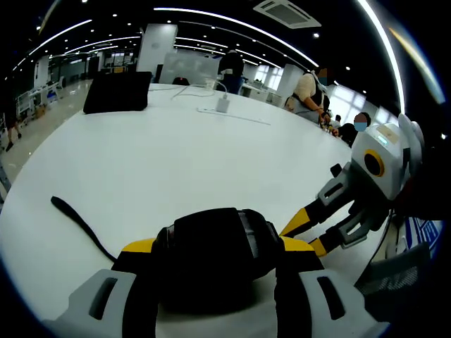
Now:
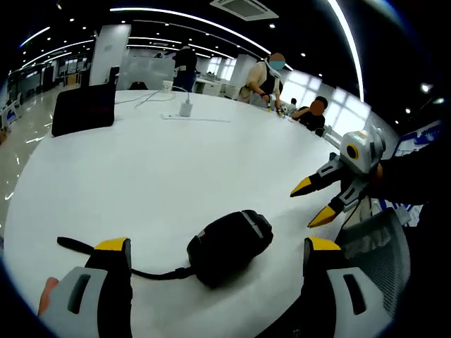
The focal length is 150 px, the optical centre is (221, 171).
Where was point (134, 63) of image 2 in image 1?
[180, 62]
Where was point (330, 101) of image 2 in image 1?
[373, 120]
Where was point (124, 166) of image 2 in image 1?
[142, 147]
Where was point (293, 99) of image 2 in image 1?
[337, 116]
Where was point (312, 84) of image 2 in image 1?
[357, 101]
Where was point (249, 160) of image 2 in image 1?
[282, 164]
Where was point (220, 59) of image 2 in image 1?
[267, 67]
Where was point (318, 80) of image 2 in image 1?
[362, 97]
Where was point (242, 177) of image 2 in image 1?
[269, 180]
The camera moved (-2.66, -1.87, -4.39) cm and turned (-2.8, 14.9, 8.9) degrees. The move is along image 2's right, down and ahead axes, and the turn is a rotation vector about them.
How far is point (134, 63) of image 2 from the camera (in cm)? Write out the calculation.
In image 1: (180, 62)
Lens distortion: too large to triangulate
Estimated depth ≈ 73.8 cm
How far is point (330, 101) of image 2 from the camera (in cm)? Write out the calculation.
In image 1: (373, 120)
Lens distortion: too large to triangulate
Estimated depth ≈ 370.0 cm
